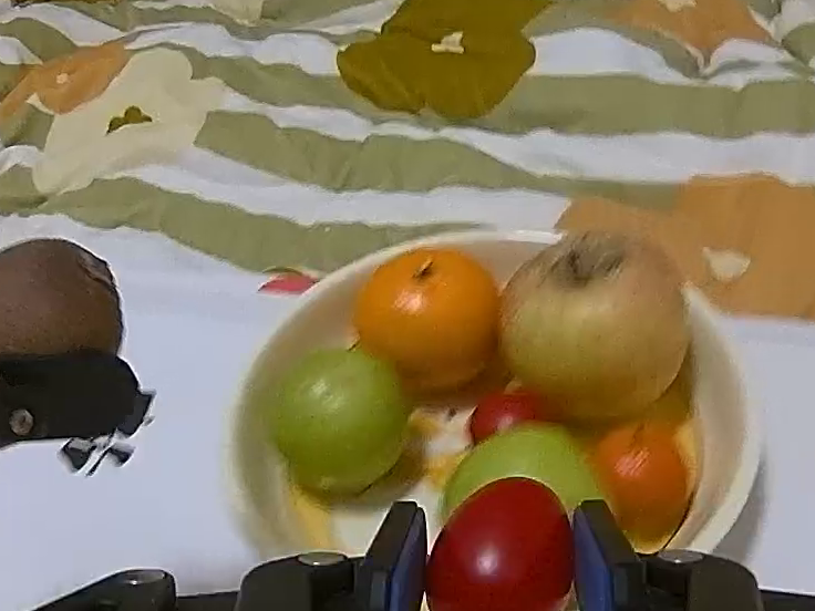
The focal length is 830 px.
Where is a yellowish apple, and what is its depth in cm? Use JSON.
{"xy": [597, 328], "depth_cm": 28.3}
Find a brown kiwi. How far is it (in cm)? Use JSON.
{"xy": [22, 301], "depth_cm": 16.1}
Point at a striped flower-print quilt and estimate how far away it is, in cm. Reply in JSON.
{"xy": [480, 87], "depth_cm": 87.1}
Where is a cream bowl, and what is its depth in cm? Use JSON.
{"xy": [735, 420], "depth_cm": 29.1}
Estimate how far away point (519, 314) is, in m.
0.298
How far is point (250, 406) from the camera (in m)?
0.308
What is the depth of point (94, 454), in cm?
33.1
